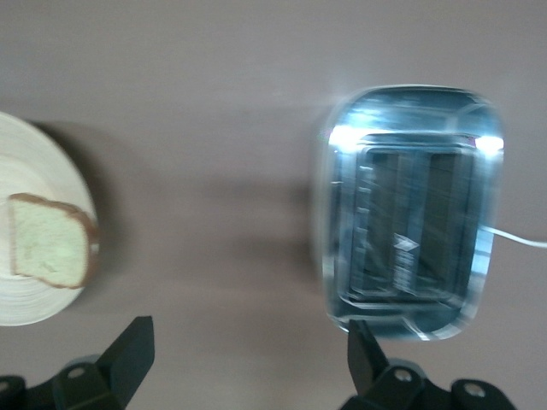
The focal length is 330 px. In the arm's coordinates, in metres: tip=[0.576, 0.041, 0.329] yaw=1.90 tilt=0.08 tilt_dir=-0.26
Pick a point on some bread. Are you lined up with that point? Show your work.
Bread: at (52, 234)
Going straight down, the gripper lands at: (276, 205)
Gap right in the picture ~ -0.312 m
Gap up in the picture ~ -0.031 m
Picture right, in the arm's axes = (cos(yaw), sin(yaw)) = (cos(1.90), sin(1.90)) = (-0.323, 0.946)
Picture up, in the arm's axes = (-sin(yaw), cos(yaw)) = (-0.946, -0.323)
Move = gap right * picture right + gap up * picture up = -0.312 * (-0.323, 0.946) + (-0.031) * (-0.946, -0.323) = (0.130, -0.285) m
Goal = tip + move = (0.576, 0.041) + (0.130, -0.285) = (0.706, -0.244) m
Distance to move = sqrt(0.130**2 + (-0.285)**2) = 0.313 m
Lined up (within 0.02 m)? 0.313 >= 0.02, so no
